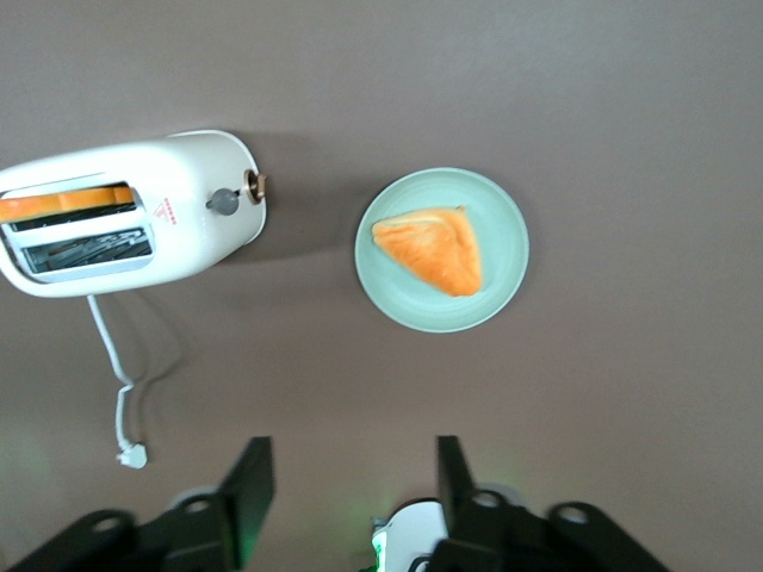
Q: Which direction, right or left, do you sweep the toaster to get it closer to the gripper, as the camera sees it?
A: Right.
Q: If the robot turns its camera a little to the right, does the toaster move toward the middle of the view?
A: No.
